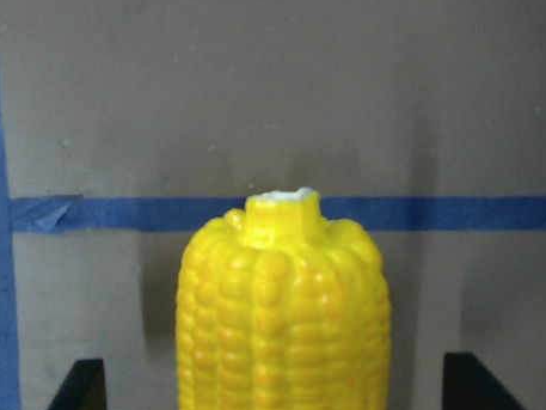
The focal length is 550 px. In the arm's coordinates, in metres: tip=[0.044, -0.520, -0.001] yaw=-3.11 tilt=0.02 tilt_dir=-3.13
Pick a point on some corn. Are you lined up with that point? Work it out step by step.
Corn: pixel (283, 335)
Spot straight below the gripper: (270, 368)
Error right in the image ~ 0.000 m
Error up in the image ~ 0.027 m
Image right, in the arm's axes = (cos(yaw), sin(yaw)) = (cos(-3.11), sin(-3.11)) = (-1.000, -0.032)
Image up, in the arm's axes = (-sin(yaw), cos(yaw)) = (0.032, -1.000)
Move = error right * image right + error up * image up = 0.000 * (-1.000, -0.032) + 0.027 * (0.032, -1.000) = (0.001, -0.027) m
Target = tip + move = (0.044, -0.520) + (0.001, -0.027) = (0.045, -0.547) m
Length of the move = sqrt(0.001**2 + (-0.027)**2) = 0.027 m
Lined up (within 0.02 m)? 0.027 >= 0.02, so no
